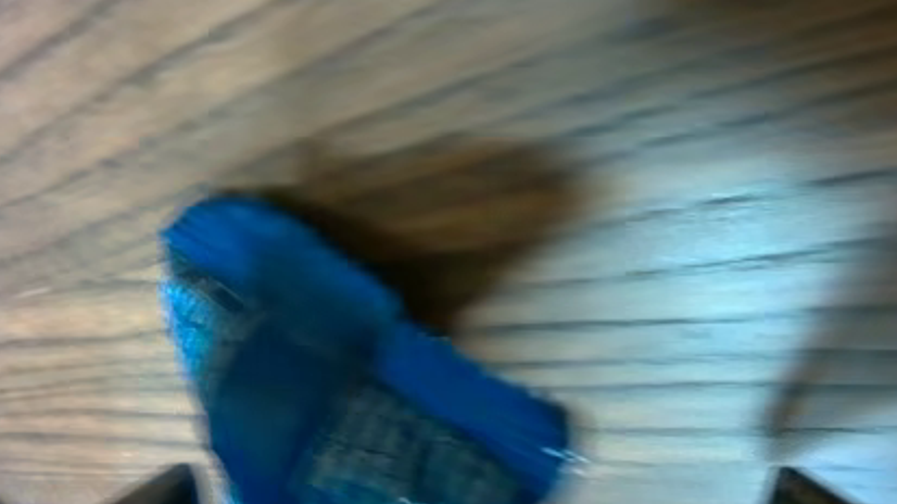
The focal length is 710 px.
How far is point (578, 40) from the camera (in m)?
0.073
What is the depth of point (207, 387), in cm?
8.4
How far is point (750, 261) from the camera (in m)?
0.083
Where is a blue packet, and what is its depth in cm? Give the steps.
Location: (383, 446)
Opposite edges: (207, 418), (563, 418)
Apparent size = 563 - 207 = 356 px
True size ≈ 4.3 cm
Distance from the camera = focal length * true size / apparent size = 710 * 4.3 / 356 = 8.6 cm
